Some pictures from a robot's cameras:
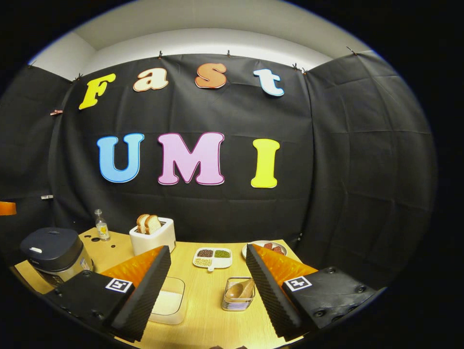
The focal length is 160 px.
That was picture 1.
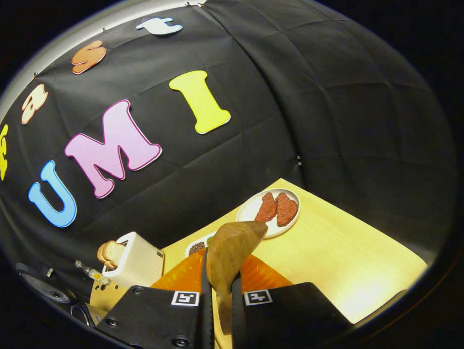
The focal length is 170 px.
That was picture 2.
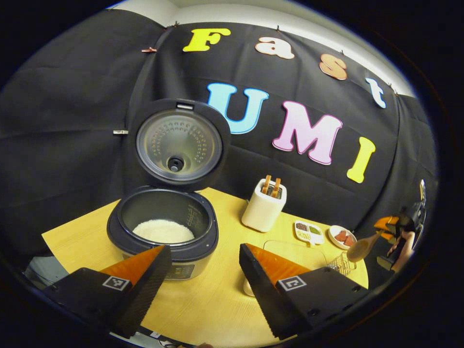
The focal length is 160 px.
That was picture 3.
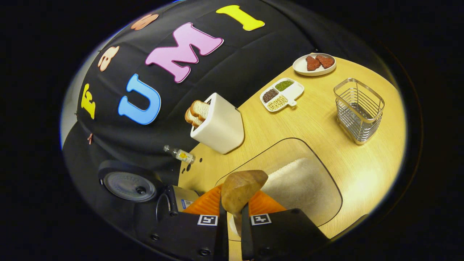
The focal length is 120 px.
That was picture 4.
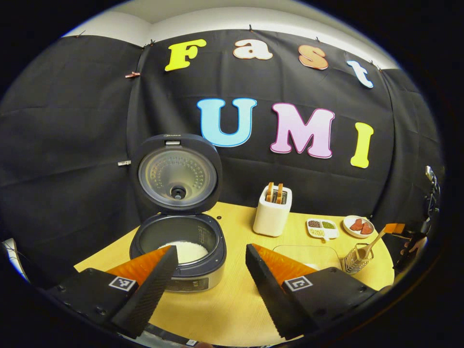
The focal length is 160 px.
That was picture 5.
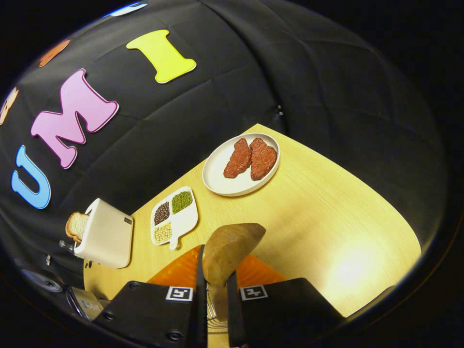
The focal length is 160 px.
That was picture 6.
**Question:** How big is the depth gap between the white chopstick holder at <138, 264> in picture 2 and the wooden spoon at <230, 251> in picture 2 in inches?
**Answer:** 9.8 in

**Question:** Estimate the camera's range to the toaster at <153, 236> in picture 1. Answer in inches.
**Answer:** 17.6 in

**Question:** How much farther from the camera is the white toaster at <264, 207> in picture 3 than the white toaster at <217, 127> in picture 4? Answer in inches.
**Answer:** 6.9 in

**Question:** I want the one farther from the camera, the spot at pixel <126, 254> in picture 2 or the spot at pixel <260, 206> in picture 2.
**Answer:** The spot at pixel <260, 206> in picture 2

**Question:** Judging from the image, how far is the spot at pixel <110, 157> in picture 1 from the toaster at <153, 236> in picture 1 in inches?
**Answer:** 23.5 in

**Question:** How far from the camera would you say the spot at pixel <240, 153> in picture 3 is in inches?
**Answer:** 30.9 in

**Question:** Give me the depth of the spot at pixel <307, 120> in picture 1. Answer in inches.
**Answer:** 37.5 in

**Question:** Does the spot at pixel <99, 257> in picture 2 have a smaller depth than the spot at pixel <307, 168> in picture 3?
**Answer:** Yes

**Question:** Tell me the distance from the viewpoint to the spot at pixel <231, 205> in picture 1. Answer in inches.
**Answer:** 32.7 in

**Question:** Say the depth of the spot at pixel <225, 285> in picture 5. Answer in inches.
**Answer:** 12.5 in

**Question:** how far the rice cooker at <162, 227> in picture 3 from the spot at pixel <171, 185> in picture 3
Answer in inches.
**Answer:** 5.3 in

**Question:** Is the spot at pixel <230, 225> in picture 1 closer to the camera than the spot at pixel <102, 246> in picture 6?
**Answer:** No

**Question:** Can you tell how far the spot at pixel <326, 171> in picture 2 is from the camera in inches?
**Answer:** 29.4 in

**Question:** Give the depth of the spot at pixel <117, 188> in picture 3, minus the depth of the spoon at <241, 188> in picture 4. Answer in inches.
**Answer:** 30.3 in

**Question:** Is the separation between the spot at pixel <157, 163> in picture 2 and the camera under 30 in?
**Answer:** Yes

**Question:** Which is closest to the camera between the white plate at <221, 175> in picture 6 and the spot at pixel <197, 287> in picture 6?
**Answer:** The spot at pixel <197, 287> in picture 6

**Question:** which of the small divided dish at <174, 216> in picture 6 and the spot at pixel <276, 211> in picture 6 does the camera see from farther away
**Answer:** The small divided dish at <174, 216> in picture 6

